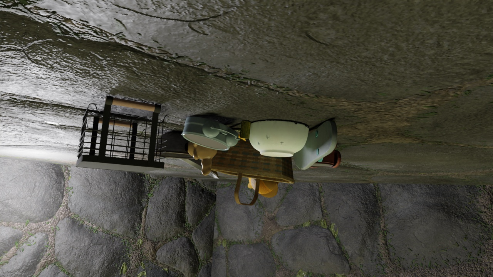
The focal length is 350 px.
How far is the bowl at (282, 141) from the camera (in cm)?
87.8
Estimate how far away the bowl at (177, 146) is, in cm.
106.9
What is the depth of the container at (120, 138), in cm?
79.7
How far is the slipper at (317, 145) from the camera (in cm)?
88.5
